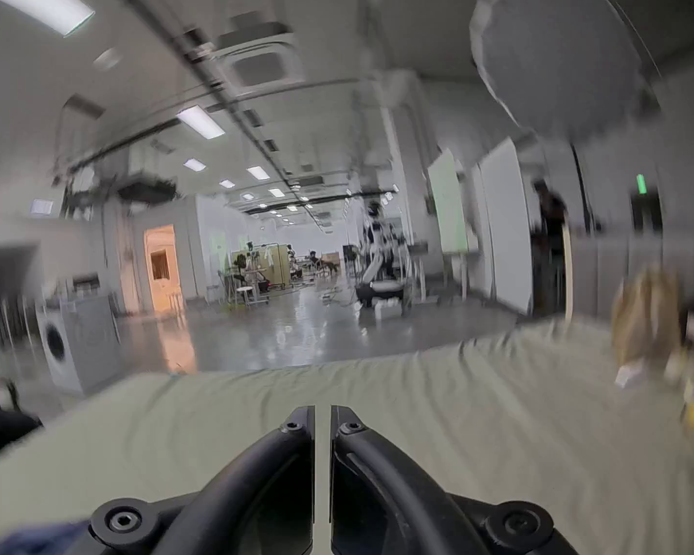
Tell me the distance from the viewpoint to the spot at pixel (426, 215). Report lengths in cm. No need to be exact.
roughly 575 cm
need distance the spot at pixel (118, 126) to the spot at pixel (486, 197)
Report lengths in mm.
roughly 6998 mm
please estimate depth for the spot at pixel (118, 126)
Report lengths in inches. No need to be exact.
roughly 156 in
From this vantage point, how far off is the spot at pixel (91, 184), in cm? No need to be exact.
roughly 462 cm
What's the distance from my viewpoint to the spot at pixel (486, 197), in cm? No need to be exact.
roughly 322 cm
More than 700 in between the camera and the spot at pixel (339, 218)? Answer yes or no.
no
